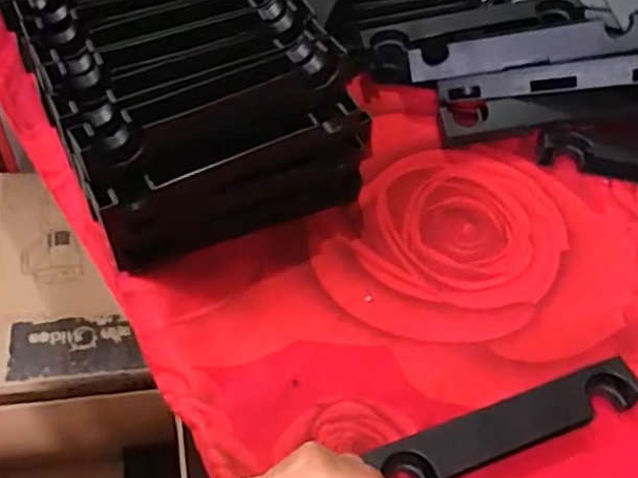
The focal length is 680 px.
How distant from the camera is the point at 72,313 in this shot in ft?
2.672

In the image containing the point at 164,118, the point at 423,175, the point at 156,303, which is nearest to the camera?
the point at 164,118

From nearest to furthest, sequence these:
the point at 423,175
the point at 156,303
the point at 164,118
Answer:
the point at 164,118 < the point at 156,303 < the point at 423,175

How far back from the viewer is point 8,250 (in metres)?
0.854

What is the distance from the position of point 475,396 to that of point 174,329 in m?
0.211

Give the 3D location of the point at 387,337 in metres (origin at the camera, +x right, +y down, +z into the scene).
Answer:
(0.048, 0.069, 0.482)

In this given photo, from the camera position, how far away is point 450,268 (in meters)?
0.523

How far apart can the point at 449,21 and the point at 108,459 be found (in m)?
0.662

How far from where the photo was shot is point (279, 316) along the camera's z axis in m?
0.491

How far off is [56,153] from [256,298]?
32.9cm

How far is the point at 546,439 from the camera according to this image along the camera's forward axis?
44.5 cm

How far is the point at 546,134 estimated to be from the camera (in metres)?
0.594

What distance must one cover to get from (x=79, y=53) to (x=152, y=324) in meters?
0.200

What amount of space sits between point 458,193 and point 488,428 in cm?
20.9

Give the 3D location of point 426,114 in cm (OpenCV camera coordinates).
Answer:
(9.9, -11.5, 62.5)

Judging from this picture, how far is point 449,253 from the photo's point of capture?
531mm

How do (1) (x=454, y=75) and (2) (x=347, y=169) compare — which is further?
(1) (x=454, y=75)

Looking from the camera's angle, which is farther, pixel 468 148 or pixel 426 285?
pixel 468 148

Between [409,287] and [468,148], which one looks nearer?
[409,287]

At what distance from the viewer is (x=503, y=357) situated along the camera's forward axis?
1.584 ft

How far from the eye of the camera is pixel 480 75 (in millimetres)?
595

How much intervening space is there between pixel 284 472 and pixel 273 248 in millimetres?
279

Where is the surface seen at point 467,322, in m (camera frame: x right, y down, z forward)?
(0.108, 0.060, 0.497)
